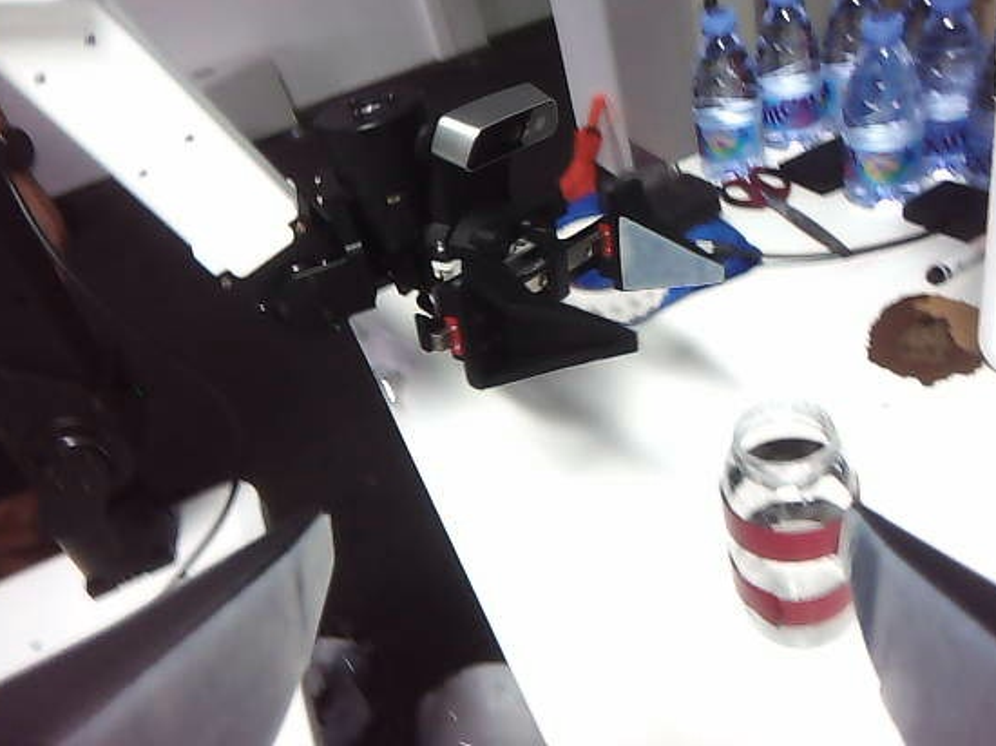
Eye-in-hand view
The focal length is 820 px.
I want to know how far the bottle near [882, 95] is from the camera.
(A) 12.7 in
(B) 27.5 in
(B) 27.5 in
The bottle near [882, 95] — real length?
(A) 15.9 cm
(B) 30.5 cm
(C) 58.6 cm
(A) 15.9 cm
